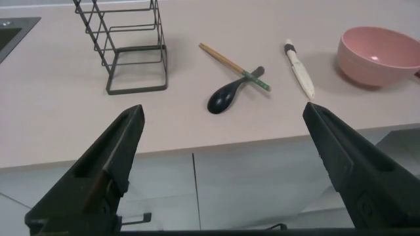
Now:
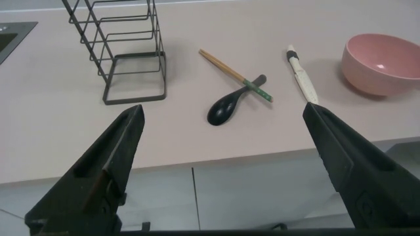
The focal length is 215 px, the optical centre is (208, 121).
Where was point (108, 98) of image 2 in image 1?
[111, 88]
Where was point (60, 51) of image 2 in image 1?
[64, 44]
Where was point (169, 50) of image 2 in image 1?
[170, 43]
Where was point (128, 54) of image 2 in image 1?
[130, 47]
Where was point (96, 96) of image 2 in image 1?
[99, 87]
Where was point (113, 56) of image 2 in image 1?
[116, 48]
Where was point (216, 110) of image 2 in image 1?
[215, 99]
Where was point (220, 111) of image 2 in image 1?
[219, 100]
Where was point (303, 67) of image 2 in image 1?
[300, 59]
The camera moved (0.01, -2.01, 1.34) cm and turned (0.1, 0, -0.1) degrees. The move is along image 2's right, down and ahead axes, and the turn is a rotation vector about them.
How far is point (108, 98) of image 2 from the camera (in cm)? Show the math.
Match in image 1: (111, 88)
Lens distortion: small
Corrected for the turn = (111, 88) rotated by (-0.1, 0, 0.1) degrees = (111, 88)
Disparity in y = 88 - 98 = -10 px
Pixels from centre = 88 - 121 = -33 px
Depth = (focal length * move down - pixels from centre * move ahead) / disparity = (215 * (-2.01) - (-33) * 1.34) / (-10) = (-432.15 - (-44.22)) / (-10) = -387.93 / (-10) = 38.8 cm
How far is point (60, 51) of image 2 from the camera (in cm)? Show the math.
Match in image 1: (64, 44)
Lens distortion: small
Corrected for the turn = (64, 44) rotated by (-0.1, 0, 0.1) degrees = (64, 44)
Disparity in y = 44 - 51 = -7 px, too small to triangulate
Estimated depth ~ 49.7 cm
